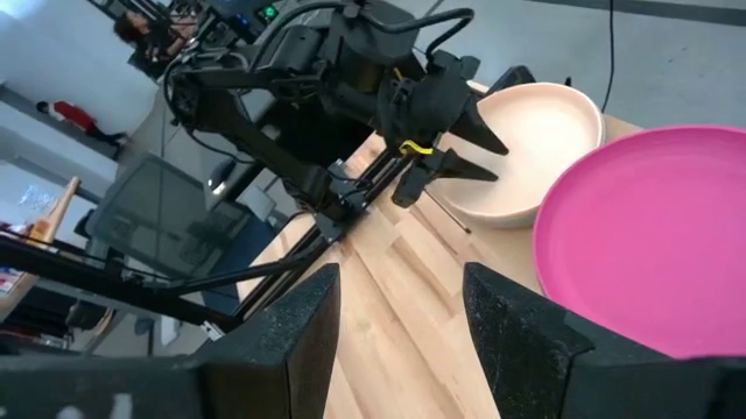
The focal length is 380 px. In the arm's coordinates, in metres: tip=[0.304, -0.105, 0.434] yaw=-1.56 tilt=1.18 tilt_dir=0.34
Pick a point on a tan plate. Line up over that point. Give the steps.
Tan plate: pixel (542, 116)
Where the gripper would land: below the image
Offset right in the image: about 0.048 m
Offset up in the image: about 0.342 m
Image right, in the arm's axes = (cos(yaw), sin(yaw)) = (cos(-1.56), sin(-1.56)) = (0.011, -1.000)
Image up, in the arm's axes = (-sin(yaw), cos(yaw)) = (1.000, 0.011)
Move = offset right * image right + offset up * image up = 0.048 * (0.011, -1.000) + 0.342 * (1.000, 0.011) = (0.343, -0.044) m
Target = tip + move = (0.304, -0.105) + (0.343, -0.044) = (0.647, -0.149) m
Distance to move = sqrt(0.343^2 + (-0.044)^2) = 0.346 m
Already lined up (within 0.02 m)? 0.346 >= 0.02, so no
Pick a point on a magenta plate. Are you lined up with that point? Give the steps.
Magenta plate: pixel (641, 227)
Where the gripper would land: below the image
Offset right in the image: about 0.080 m
Offset up in the image: about 0.142 m
Image right, in the arm's axes = (cos(yaw), sin(yaw)) = (cos(-1.56), sin(-1.56)) = (0.011, -1.000)
Image up, in the arm's axes = (-sin(yaw), cos(yaw)) = (1.000, 0.011)
Move = offset right * image right + offset up * image up = 0.080 * (0.011, -1.000) + 0.142 * (1.000, 0.011) = (0.143, -0.078) m
Target = tip + move = (0.304, -0.105) + (0.143, -0.078) = (0.447, -0.183) m
Distance to move = sqrt(0.143^2 + (-0.078)^2) = 0.163 m
Lined up (within 0.02 m)? 0.163 >= 0.02, so no
